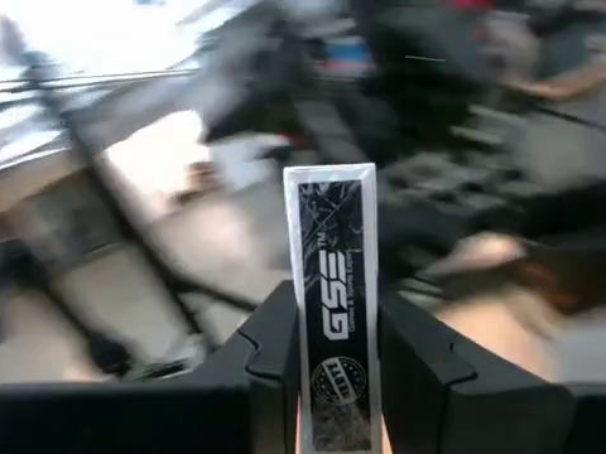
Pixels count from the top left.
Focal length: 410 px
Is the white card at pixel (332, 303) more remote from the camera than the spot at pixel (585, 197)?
nope
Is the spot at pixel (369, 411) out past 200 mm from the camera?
nope
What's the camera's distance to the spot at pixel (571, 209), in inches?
approx. 22.7 in
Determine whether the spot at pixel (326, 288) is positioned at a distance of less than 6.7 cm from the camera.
nope
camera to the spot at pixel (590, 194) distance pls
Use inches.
approx. 22.2 in
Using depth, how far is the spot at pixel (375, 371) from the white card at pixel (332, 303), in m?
approx. 0.018 m
